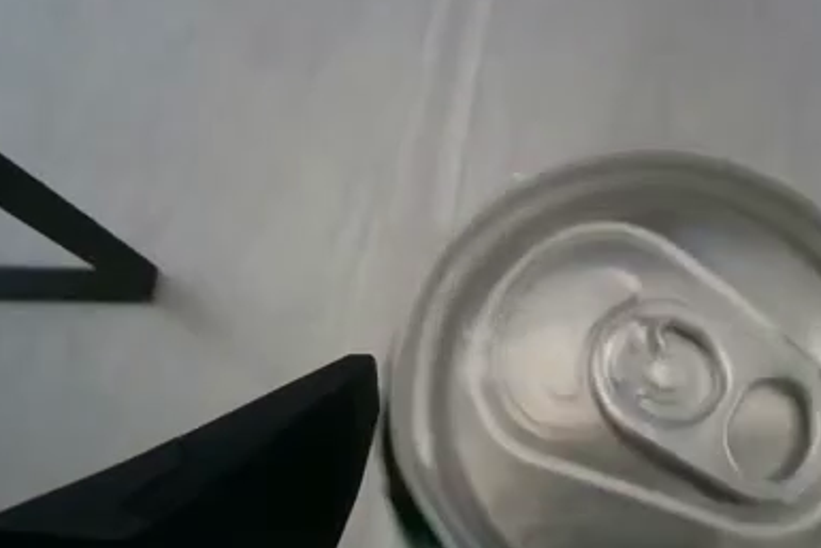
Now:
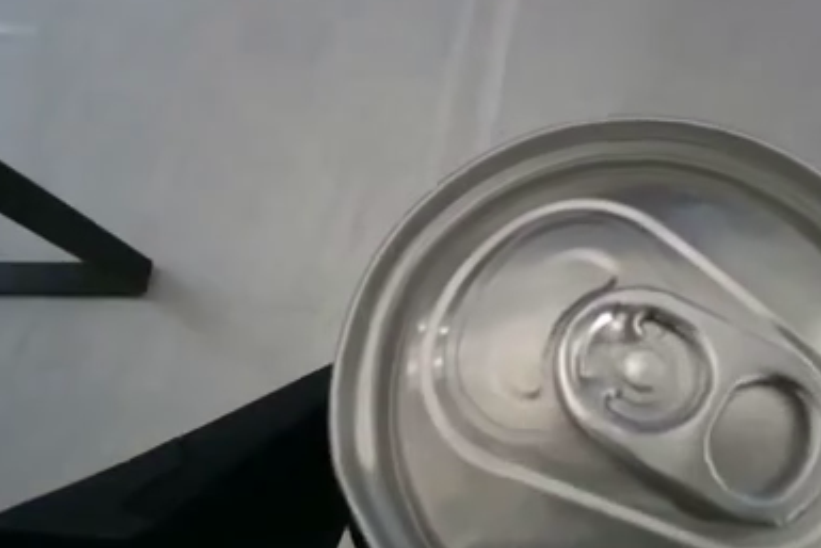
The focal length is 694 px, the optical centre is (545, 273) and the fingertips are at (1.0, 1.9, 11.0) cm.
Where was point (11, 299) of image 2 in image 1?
[15, 304]
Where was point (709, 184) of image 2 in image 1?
[717, 210]
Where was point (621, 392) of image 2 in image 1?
[649, 393]
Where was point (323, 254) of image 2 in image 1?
[323, 262]
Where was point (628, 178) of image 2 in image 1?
[645, 203]
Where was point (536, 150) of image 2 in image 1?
[564, 177]
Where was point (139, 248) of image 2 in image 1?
[145, 254]
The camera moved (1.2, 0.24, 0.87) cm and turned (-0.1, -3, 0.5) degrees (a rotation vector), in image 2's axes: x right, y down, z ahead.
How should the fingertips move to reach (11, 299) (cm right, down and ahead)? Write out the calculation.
Same point in image 1: (15, 304)
Lens distortion: small
Corrected for the turn = (15, 304) rotated by (0.1, 3, -0.5) degrees = (71, 306)
Parallax in x = 71 - 11 = 60 px
Pixels from centre = 71 - 545 = -474 px
Depth = (focal length * move right - pixels from centre * move ahead) / parallax = (694 * 1.2 - (-474) * 0.87) / 60 = (832.8 - (-412.38)) / 60 = 1245.18 / 60 = 20.8 cm
Right of the camera: about -16.3 cm
Down from the camera: about 0.8 cm
From the fingertips = (right, down, depth) - fingertips = (-16.3, 0.8, 20.8) - (1.0, 1.9, 11.0) = (-17.3, -1.1, 9.8) cm
Is that point where the fingertips would close? no
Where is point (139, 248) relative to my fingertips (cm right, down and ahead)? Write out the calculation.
Same point in image 1: (145, 254)
Lens distortion: small
Corrected for the turn = (145, 254) rotated by (0.1, 3, -0.5) degrees = (192, 257)
Parallax in x = 192 - 139 = 53 px
Pixels from centre = 192 - 545 = -353 px
Depth = (focal length * move right - pixels from centre * move ahead) / parallax = (694 * 1.2 - (-353) * 0.87) / 53 = (832.8 - (-307.11)) / 53 = 1139.91 / 53 = 21.5 cm
Right of the camera = (x - centre x) * depth / focal length = (139 - 545) * 21.5 / 694 = -12.6 cm
Down from the camera = (y - centre y) * depth / focal length = (248 - 273) * 21.5 / 694 = -0.8 cm
From the fingertips = (right, down, depth) - fingertips = (-12.6, -0.8, 21.5) - (1.0, 1.9, 11.0) = (-13.6, -2.7, 10.5) cm
Is that point where the fingertips would close? no
